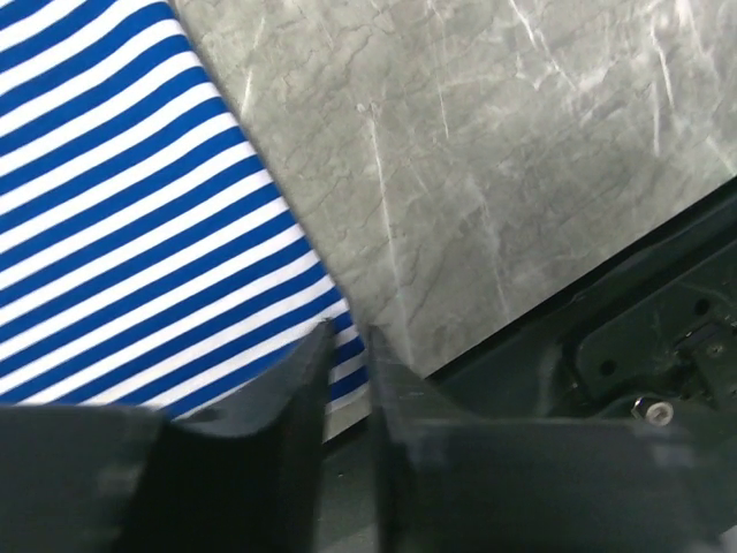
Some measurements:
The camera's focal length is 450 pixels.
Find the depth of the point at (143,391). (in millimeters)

152 mm

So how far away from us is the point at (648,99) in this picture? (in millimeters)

154 mm

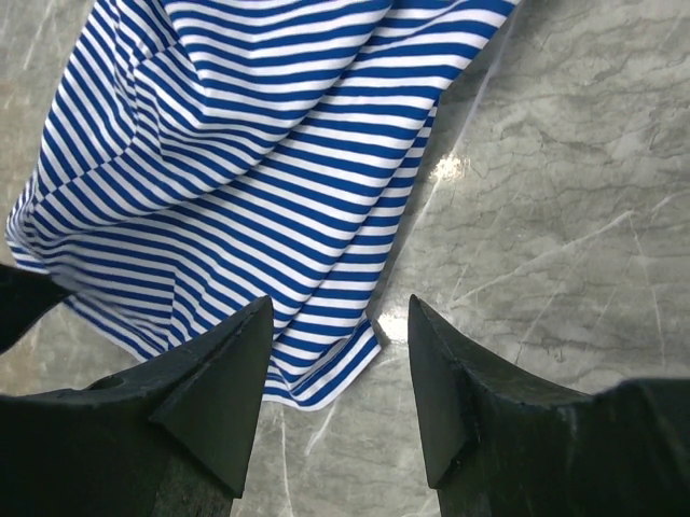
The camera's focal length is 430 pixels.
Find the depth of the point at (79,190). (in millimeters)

275 mm

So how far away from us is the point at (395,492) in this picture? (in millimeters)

243 mm

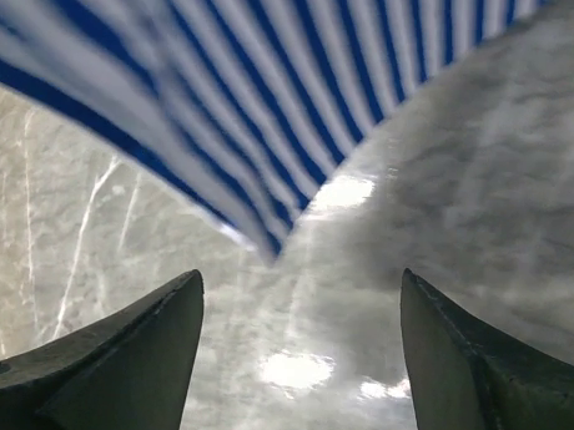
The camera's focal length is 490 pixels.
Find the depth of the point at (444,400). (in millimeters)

94 mm

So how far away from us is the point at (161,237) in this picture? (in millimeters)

240 mm

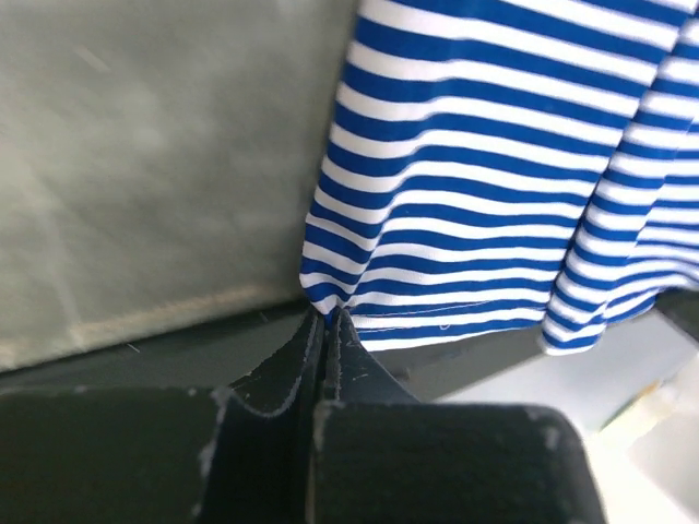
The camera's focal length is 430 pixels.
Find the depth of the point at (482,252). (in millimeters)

151 mm

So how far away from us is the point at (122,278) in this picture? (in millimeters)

115 mm

